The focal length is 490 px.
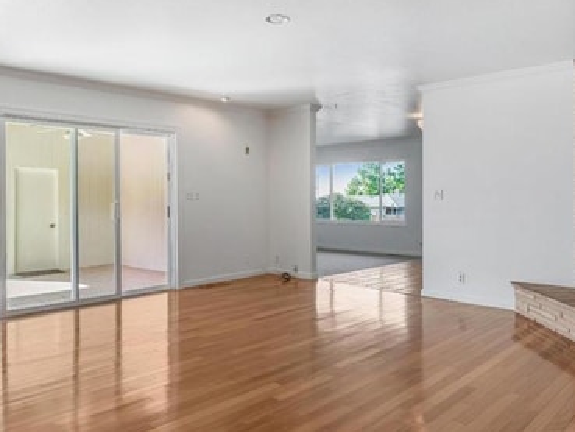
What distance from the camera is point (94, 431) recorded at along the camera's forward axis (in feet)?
8.63

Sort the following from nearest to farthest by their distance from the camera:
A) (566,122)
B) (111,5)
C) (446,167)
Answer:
(111,5), (566,122), (446,167)

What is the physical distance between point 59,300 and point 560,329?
512 centimetres

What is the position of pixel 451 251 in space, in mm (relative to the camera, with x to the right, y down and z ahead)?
(1874, 404, 5408)

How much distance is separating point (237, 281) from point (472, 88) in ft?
13.4

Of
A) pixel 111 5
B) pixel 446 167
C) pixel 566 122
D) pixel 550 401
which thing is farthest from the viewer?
pixel 446 167

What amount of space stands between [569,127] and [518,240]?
1238 mm

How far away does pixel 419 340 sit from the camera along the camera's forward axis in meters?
3.95

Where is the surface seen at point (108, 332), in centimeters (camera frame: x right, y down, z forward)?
(-156, 103, 455)

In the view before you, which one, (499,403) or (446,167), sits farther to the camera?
(446,167)

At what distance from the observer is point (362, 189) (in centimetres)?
1096

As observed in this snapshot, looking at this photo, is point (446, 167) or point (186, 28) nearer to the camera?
point (186, 28)

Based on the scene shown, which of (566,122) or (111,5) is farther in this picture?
(566,122)

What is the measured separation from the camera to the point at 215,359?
12.1ft

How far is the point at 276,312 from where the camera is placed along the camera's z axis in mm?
5127

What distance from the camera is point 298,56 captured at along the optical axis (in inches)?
178

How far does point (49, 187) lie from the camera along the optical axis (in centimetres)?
577

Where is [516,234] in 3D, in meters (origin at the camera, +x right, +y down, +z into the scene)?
(2.39, 0.19, 4.86)

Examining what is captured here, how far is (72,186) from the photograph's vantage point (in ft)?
19.0

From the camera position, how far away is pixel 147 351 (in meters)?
3.95

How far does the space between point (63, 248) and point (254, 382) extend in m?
3.59

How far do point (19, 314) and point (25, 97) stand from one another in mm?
2247

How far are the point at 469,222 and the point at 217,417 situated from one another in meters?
3.61
